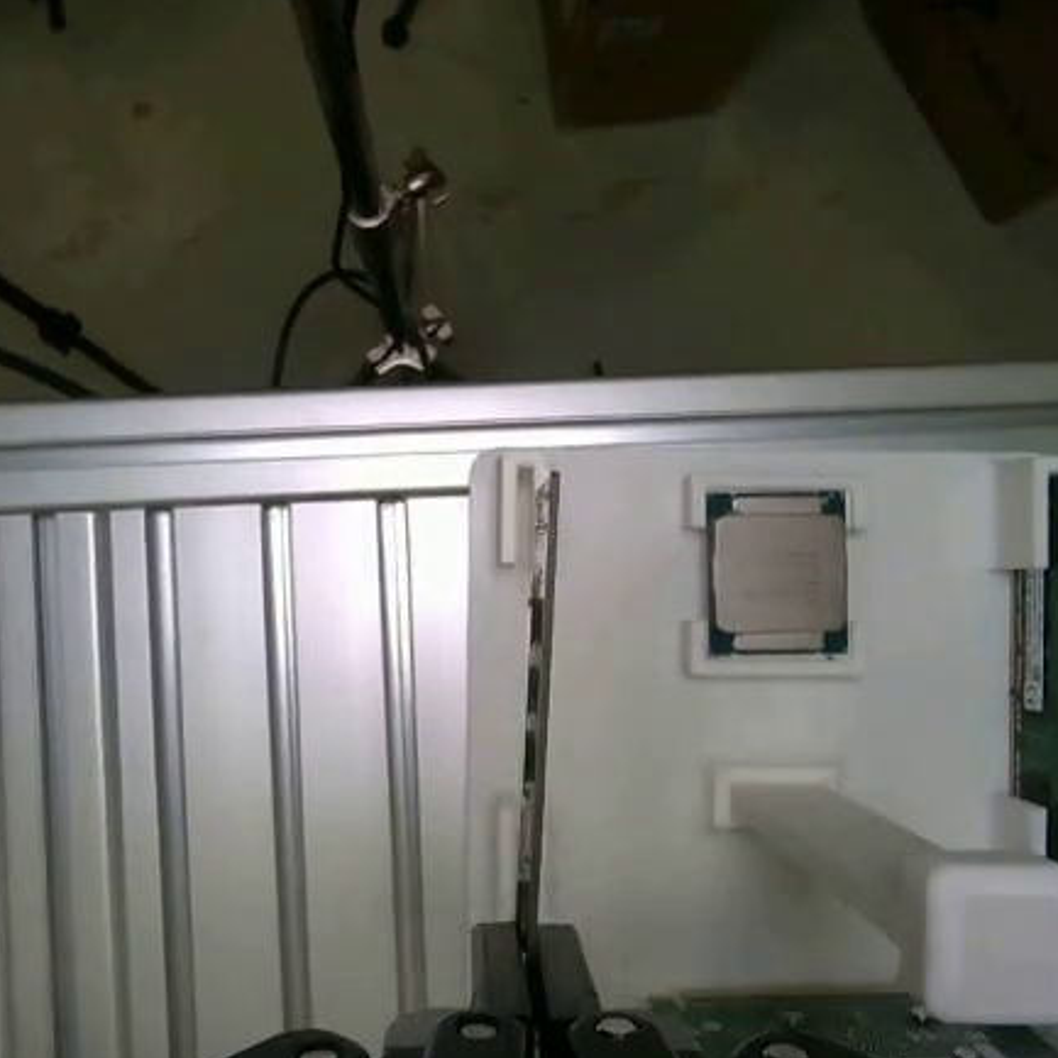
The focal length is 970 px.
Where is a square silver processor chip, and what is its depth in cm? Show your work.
Location: (780, 546)
Edge pixels: (778, 494), (778, 653)
Span in the image = 653 − 494 = 159 px
True span ≈ 5.1 cm
Distance from the camera = focal length × true span ÷ span in the image = 970 × 5.1 ÷ 159 = 31.1 cm
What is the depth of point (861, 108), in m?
1.21
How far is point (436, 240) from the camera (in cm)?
118.7
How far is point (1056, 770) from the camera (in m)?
0.30
